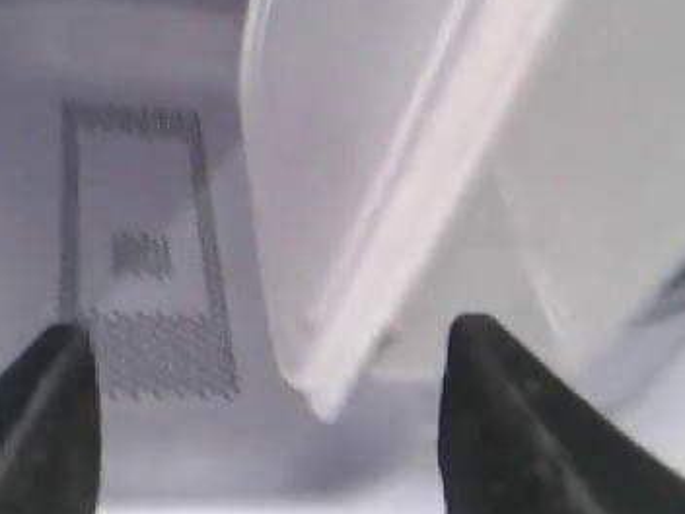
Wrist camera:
Let me know the depth of point <639, 458>. Answer in millimetres. Answer in a sentence.
Point <639, 458> lies at roughly 90mm from the camera.

Tell me the distance from the viewpoint to point <234, 242>. Answer in millimetres. Answer in a sentence.
The distance between the lens and point <234, 242> is 341mm.

Which sits in front relative to the camera, point <22, 0> or point <164, 372>? Answer in a sentence.
Comparing point <22, 0> and point <164, 372>, the smaller distance from the camera belongs to point <164, 372>.

Would you say point <207, 217> is behind point <18, 392>, depth-wise, from the camera's view?
Yes

What is the distance between point <22, 0> and point <164, 372>, measured point to point? Answer in millimetres. Answer in a sentence.
In the real scene, point <22, 0> and point <164, 372> are separated by 168mm, point to point.

How far is point <74, 505> from me, looking through this camera? Answer in millimetres. Answer in a sentence.
Seen from the camera, point <74, 505> lies at a depth of 117mm.

Distance from point <234, 242> to point <18, 392>? Answer in millimetres. Answer in a sentence.
The estimated distance from point <234, 242> to point <18, 392> is 245mm.

Judging from the image, how far is point <639, 458> from point <207, 217>? Answer in millimetres. Answer in a sentence.
A string stretched from point <639, 458> to point <207, 217> would measure 271mm.

